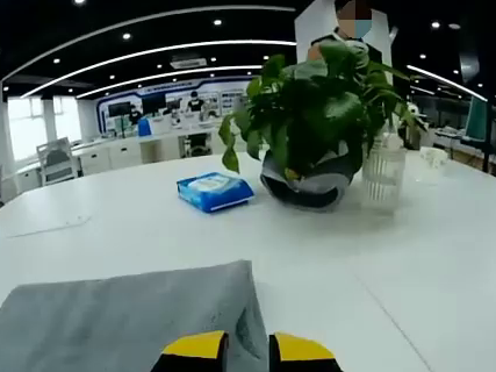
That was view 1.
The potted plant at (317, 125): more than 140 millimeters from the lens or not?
yes
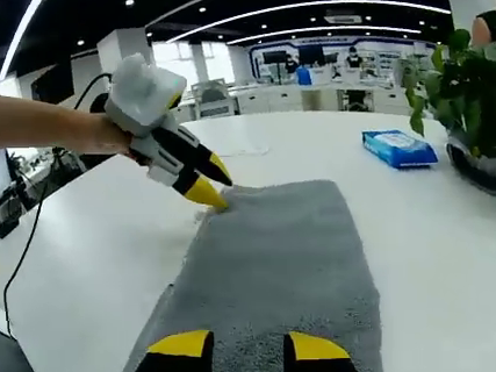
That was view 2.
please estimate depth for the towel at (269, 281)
Maybe 195 millimeters.
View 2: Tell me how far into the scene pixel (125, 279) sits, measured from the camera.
Roughly 249 millimeters from the viewpoint.
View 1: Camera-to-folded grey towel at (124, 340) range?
Somewhere near 155 millimeters.
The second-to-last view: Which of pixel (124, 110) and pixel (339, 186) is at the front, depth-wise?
That would be pixel (339, 186).
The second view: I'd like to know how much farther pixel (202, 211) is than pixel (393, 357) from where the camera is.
Close to 241 millimeters.
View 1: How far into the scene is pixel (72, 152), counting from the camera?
Roughly 2328 millimeters.
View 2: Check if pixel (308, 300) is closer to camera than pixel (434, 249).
yes
